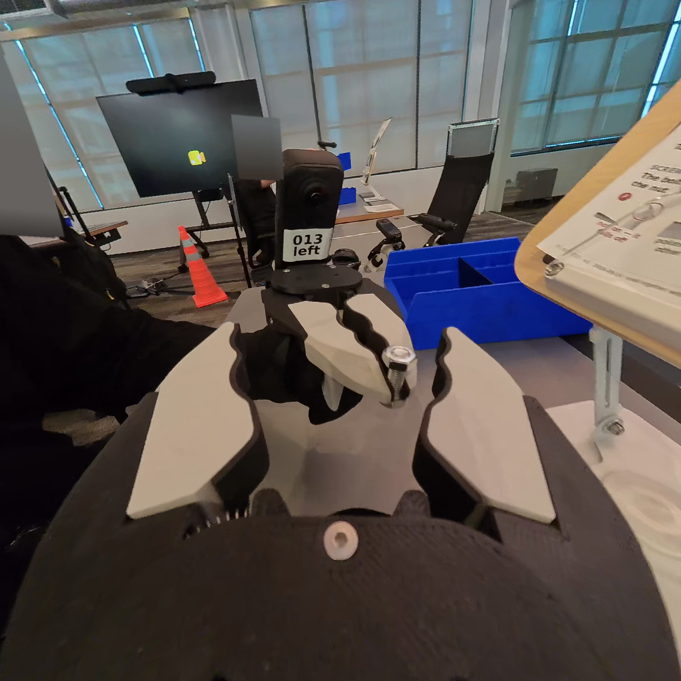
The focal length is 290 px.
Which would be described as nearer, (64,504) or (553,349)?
(64,504)

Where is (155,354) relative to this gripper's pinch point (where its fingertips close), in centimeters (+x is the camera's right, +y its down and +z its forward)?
(-22.8, 2.5, 20.5)

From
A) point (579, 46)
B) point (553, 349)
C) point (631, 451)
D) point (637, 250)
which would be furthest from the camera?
point (579, 46)

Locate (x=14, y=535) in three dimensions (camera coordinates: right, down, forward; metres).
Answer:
(-0.263, 0.158, 0.231)

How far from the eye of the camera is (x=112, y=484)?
6.2 cm

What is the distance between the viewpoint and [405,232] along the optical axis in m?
1.451

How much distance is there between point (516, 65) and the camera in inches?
152.47

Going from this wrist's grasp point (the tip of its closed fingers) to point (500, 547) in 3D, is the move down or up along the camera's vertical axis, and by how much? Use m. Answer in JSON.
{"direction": "down", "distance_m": 0.044}

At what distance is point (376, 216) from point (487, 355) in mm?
1957

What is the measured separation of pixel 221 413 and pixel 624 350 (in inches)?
20.58

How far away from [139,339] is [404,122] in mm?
5464

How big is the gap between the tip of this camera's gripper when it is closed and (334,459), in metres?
0.201

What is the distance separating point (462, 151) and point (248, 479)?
206.0 cm

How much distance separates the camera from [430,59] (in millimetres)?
4087

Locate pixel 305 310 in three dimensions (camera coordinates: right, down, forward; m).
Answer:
(-0.022, -0.019, 0.183)

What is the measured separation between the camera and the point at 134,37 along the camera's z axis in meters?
3.692

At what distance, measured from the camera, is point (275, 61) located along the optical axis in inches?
155.52

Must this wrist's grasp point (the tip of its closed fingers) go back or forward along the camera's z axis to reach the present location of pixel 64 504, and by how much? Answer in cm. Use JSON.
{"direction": "back", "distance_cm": 8.6}

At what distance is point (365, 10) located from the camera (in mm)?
3771

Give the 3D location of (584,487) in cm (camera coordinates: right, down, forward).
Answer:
(5.4, 3.2, 6.3)

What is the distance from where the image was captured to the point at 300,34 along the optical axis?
3.835 metres

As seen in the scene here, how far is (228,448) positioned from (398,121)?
562.1 cm

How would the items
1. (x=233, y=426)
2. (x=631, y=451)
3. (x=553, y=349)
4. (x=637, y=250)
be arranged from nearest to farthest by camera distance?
(x=233, y=426) → (x=637, y=250) → (x=631, y=451) → (x=553, y=349)

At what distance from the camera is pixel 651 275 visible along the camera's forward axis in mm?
171

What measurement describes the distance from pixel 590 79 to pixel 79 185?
7.830 metres

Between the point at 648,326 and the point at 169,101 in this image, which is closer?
the point at 648,326
